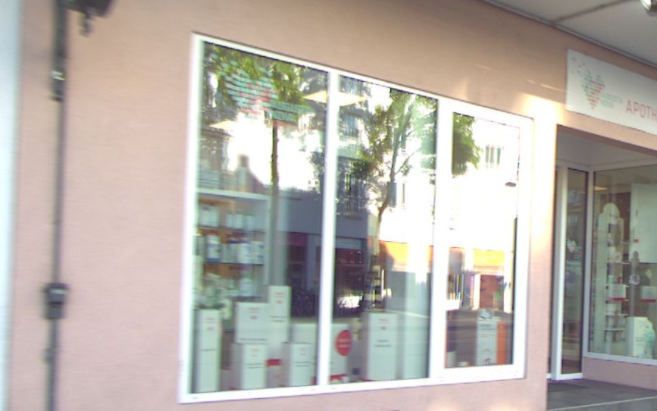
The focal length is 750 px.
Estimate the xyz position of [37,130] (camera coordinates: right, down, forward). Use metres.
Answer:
(-1.57, -0.38, 4.41)

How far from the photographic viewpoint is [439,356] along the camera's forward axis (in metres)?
5.94

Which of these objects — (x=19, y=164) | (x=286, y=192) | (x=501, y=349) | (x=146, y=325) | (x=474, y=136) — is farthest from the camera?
(x=474, y=136)

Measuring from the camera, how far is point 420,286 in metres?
6.00

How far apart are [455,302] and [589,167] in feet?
9.99

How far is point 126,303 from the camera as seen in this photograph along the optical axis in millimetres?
4620

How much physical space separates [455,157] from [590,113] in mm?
1795

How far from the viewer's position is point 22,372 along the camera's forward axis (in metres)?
4.28

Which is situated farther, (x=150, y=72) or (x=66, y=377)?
(x=150, y=72)

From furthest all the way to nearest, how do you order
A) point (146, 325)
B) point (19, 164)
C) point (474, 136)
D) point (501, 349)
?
1. point (474, 136)
2. point (501, 349)
3. point (146, 325)
4. point (19, 164)

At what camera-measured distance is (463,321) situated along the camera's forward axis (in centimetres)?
720

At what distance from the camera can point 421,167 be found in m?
6.07

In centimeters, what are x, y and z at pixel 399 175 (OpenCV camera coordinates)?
(59, -23, 612)

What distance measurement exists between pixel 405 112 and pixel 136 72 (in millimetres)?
2215

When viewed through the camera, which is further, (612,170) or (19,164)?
(612,170)

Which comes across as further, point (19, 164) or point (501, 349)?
point (501, 349)

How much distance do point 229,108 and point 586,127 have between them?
16.1ft

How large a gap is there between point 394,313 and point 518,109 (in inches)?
82.9

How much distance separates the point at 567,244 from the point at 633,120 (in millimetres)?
1808

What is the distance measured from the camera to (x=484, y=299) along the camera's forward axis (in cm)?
658

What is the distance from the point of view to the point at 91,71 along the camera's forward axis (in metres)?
4.59

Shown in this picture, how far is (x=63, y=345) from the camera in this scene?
435 centimetres

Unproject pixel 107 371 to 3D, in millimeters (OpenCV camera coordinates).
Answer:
(-1270, 939, 4502)
